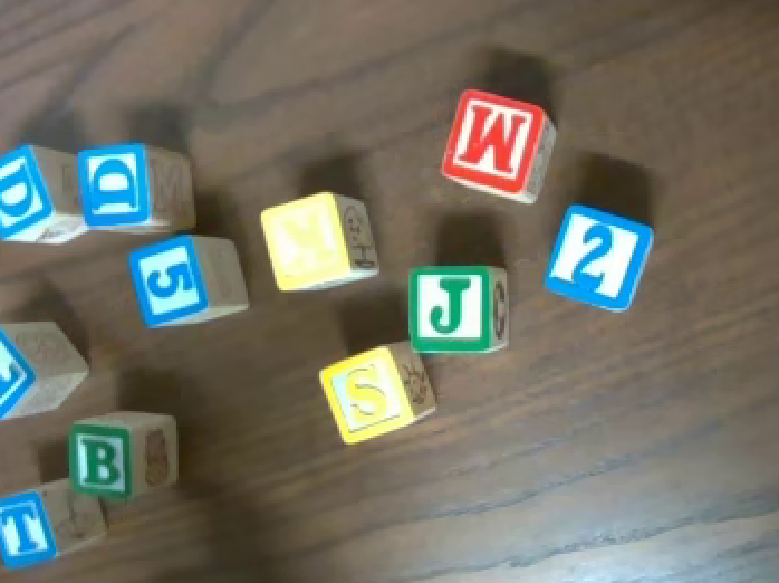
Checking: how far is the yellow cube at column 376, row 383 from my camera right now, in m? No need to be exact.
It's roughly 0.27m from the lens.
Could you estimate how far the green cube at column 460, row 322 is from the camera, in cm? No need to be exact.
I'd estimate 26cm.
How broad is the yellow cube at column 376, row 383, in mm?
Close to 38mm.
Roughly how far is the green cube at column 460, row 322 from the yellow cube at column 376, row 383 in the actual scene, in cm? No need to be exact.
Straight line: 4cm.
